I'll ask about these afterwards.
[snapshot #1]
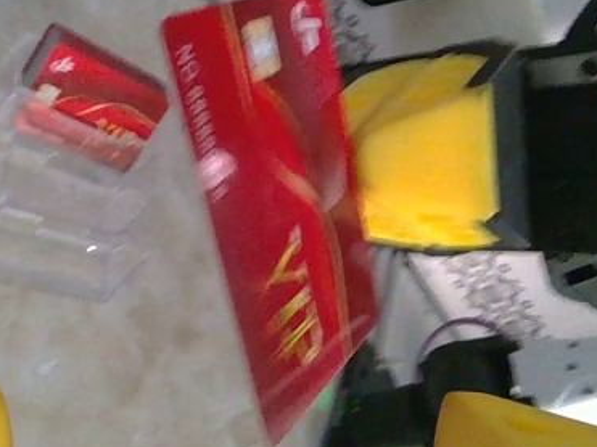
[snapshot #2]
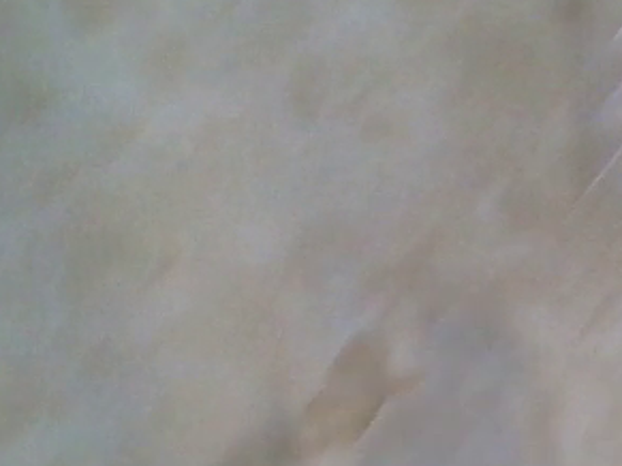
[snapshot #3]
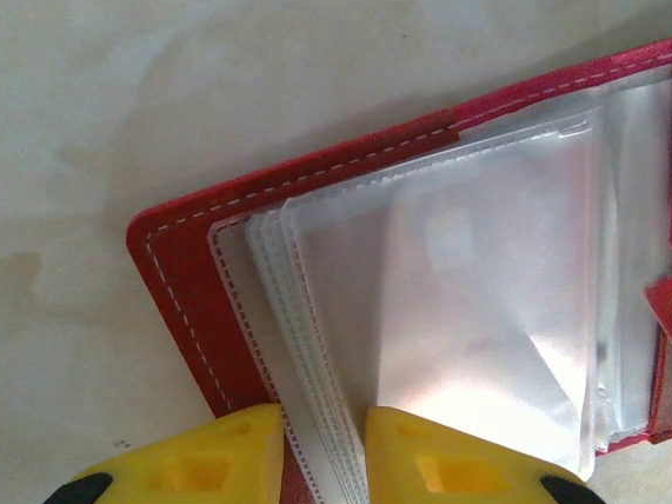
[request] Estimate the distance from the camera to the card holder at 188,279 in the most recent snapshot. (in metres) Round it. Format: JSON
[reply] {"answer_m": 0.08}
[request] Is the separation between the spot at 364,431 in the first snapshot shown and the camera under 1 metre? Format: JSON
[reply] {"answer": true}
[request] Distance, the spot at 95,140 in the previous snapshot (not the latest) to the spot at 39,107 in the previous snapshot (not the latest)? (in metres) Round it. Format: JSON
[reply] {"answer_m": 0.02}
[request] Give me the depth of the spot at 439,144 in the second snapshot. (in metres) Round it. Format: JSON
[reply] {"answer_m": 0.34}
